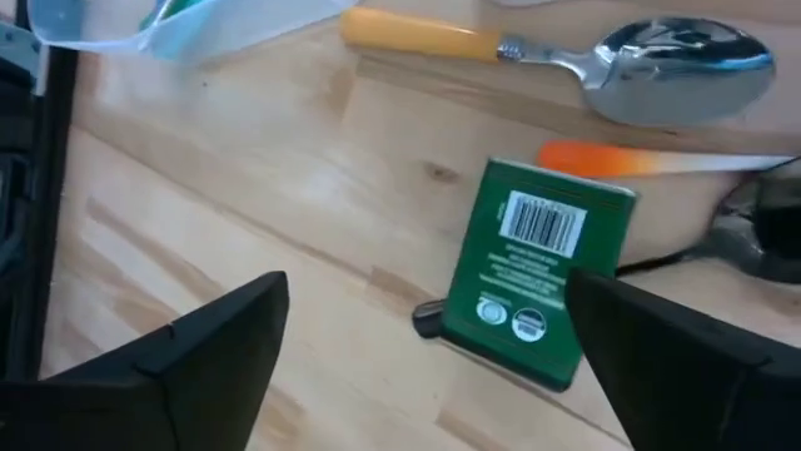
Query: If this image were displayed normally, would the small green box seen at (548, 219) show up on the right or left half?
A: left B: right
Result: B
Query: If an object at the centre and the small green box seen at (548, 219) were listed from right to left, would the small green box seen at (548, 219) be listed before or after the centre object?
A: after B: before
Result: B
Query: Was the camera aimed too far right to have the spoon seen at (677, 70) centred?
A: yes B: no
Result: B
